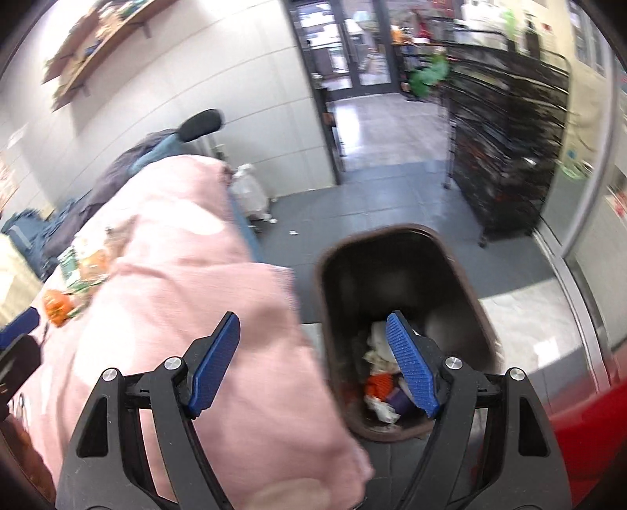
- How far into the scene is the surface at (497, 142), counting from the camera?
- About 60.7 cm from the camera.
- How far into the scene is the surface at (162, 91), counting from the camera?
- About 94.0 cm from the camera.
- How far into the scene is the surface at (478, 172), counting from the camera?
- About 82.6 cm from the camera.
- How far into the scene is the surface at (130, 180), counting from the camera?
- About 43.3 cm from the camera.
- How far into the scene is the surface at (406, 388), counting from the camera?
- About 40.2 cm from the camera.
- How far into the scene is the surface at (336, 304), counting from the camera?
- About 41.7 cm from the camera.
